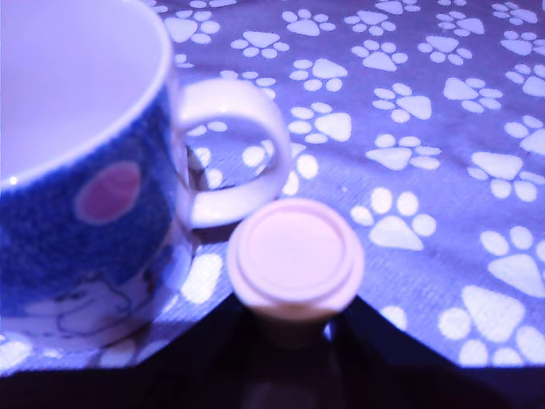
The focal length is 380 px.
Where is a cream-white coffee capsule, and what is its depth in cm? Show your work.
Pixel: (296, 261)
Edge pixels: (226, 260), (364, 260)
Apparent size = 364 − 226 = 138 px
True size ≈ 3.3 cm
Depth = focal length × true size ÷ apparent size = 380 × 3.3 ÷ 138 = 9.1 cm
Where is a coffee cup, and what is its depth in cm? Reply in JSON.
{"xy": [76, 212], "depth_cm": 7.3}
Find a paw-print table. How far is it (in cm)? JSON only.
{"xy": [444, 128], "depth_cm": 19.4}
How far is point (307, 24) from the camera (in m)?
0.253
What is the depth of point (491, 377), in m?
0.053
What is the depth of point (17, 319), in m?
0.093
